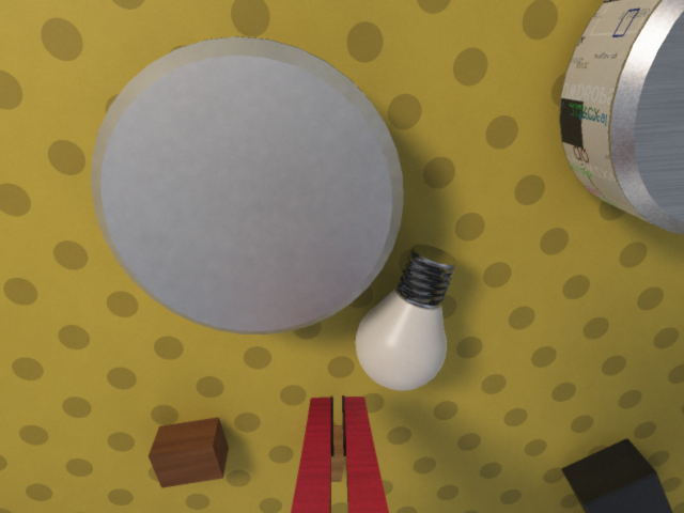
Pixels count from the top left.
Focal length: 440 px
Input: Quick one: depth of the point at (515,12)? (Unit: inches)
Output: 5.4 inches
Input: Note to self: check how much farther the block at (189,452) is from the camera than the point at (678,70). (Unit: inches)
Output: 2.5 inches
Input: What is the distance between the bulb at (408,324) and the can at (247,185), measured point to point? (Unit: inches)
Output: 2.8 inches
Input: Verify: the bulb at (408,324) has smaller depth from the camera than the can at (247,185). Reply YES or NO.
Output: NO
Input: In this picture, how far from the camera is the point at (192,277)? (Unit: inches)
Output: 5.0 inches
